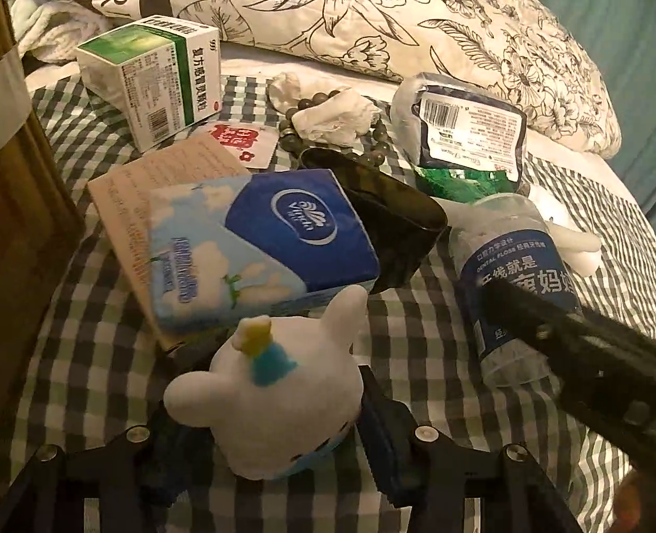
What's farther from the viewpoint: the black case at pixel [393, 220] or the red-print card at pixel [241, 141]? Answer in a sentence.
My answer is the red-print card.
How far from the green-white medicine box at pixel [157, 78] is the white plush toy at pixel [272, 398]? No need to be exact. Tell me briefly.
20 cm
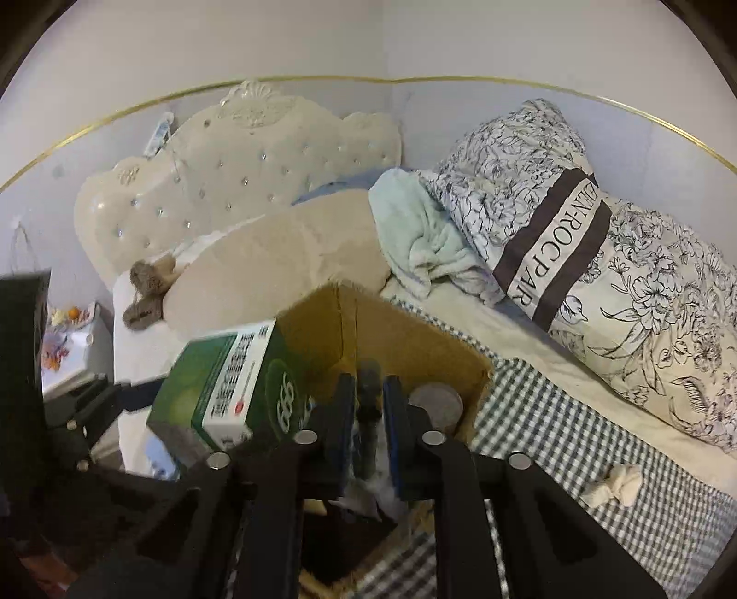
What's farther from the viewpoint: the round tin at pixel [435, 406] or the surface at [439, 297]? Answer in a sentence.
My answer is the surface at [439, 297].
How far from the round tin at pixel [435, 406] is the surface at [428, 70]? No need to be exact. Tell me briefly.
153 cm
